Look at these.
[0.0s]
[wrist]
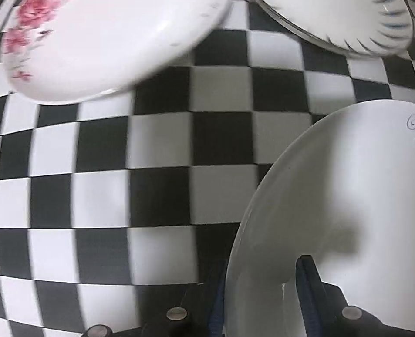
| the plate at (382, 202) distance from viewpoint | 5.0in |
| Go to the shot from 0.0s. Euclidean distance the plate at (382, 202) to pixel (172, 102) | 6.2in |
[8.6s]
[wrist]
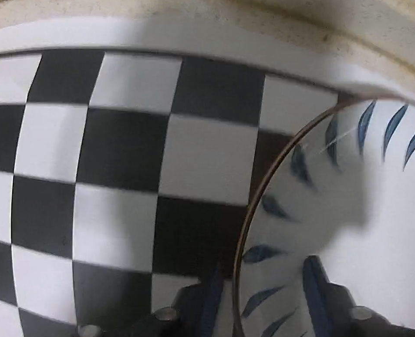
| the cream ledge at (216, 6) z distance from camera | 5.2in |
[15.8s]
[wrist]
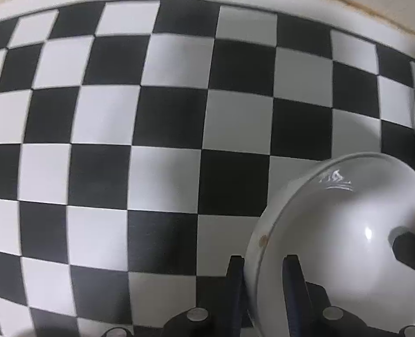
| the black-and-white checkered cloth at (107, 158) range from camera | 6.5in |
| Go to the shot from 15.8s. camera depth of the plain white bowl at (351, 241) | 5.3in |
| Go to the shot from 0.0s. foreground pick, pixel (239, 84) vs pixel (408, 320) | Pixel (408, 320) |
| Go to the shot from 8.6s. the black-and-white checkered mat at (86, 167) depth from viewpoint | 4.8in |
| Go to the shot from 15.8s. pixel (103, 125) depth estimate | 6.5in |
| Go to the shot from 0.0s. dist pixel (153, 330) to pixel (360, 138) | 4.9in |
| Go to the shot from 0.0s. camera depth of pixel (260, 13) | 8.3in |
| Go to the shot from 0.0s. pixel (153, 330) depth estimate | 2.6in |
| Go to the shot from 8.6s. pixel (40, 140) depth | 4.8in |
